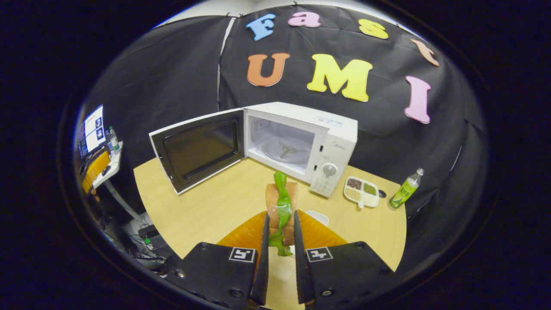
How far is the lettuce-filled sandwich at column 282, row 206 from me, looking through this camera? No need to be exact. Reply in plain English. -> The lettuce-filled sandwich at column 282, row 206 sits 5 inches from the camera.
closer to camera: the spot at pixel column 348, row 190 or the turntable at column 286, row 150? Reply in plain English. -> For the spot at pixel column 348, row 190 versus the turntable at column 286, row 150, closer to the camera is the spot at pixel column 348, row 190.
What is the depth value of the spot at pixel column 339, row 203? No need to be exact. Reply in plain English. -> Relative to the camera, the spot at pixel column 339, row 203 sits at a depth of 17 inches.
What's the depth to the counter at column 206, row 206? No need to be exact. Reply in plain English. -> The scene depth at the counter at column 206, row 206 is 14 inches.
